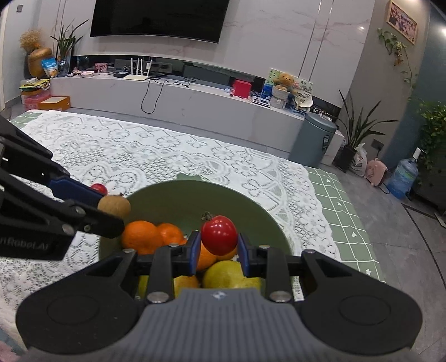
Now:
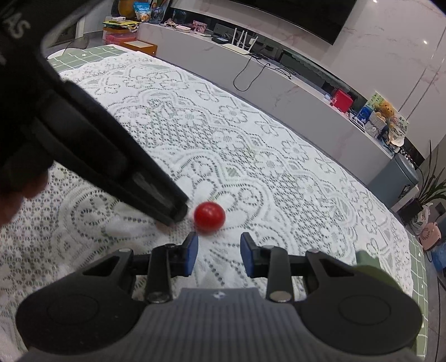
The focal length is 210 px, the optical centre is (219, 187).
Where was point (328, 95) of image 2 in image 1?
[228, 88]
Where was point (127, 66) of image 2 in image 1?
[44, 125]
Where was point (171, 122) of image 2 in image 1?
[76, 153]
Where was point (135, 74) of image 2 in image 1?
[50, 129]
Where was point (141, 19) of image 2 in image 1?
[50, 76]
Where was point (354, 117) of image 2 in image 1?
[257, 98]
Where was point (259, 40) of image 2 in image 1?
[155, 62]
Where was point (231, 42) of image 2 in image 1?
[131, 72]
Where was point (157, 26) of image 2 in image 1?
[66, 78]
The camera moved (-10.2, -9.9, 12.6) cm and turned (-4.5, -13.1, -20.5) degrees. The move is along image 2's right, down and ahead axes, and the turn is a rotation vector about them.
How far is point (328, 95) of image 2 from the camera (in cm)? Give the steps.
Match in image 1: (228, 88)
Lens distortion: too large to triangulate
Estimated depth ≈ 133.3 cm
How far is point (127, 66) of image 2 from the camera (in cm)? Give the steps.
Match in image 1: (44, 125)
Lens distortion: too large to triangulate
Estimated depth ≈ 39.3 cm
